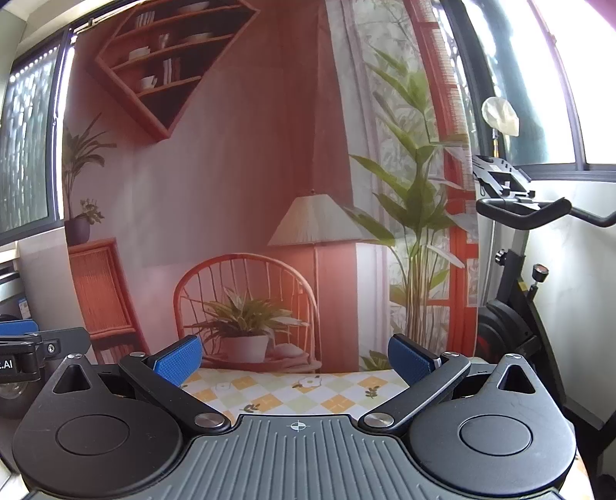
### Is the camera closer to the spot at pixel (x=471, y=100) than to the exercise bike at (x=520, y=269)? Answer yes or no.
no

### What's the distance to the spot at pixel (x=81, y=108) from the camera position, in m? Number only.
0.612

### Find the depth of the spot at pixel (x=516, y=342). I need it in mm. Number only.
668

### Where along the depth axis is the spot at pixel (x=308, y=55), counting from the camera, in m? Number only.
0.627

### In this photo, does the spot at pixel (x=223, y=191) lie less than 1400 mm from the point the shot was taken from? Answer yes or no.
yes

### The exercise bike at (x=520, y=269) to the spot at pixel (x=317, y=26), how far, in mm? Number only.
944

